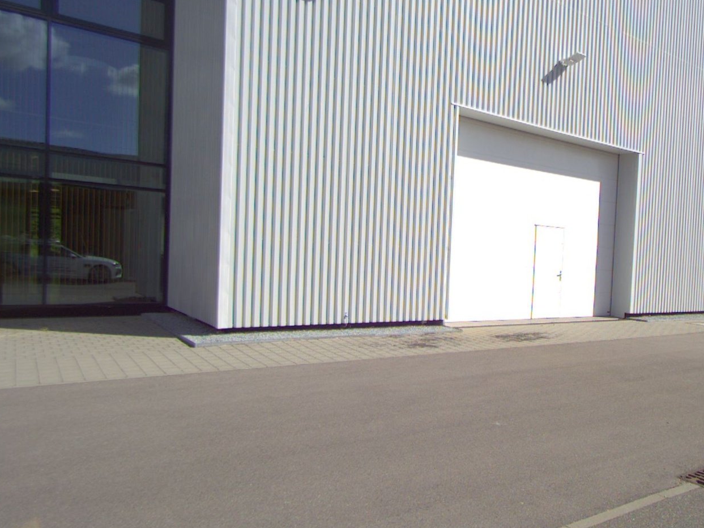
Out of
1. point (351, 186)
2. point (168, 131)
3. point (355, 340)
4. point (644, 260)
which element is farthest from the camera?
point (644, 260)

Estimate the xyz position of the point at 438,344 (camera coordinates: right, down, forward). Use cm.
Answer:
(142, 127, 901)

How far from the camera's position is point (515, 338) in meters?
9.73

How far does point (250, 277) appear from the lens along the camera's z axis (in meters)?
9.41

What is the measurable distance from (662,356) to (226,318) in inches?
281

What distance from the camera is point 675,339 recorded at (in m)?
10.3

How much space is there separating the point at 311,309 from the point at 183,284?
262 cm

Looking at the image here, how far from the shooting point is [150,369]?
6.79 meters

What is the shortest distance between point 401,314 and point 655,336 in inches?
207

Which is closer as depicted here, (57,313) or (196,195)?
(196,195)

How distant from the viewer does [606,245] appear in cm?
1487

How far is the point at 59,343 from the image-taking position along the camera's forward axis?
27.2 feet

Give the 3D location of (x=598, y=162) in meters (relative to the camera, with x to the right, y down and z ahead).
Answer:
(6.76, -2.68, 14.58)

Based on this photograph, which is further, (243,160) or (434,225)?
(434,225)

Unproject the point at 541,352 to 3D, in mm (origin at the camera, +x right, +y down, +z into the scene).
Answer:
(3055, 1378, 8670)

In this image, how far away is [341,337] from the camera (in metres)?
9.34

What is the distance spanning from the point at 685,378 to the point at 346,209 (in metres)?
6.11

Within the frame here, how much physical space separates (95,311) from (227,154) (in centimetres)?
491

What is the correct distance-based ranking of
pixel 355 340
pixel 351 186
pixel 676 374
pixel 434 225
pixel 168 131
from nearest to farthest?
pixel 676 374
pixel 355 340
pixel 351 186
pixel 434 225
pixel 168 131

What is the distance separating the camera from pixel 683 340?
1026 centimetres

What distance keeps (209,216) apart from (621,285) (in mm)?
11030

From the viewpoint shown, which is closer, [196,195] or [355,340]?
[355,340]

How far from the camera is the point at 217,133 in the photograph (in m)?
9.03
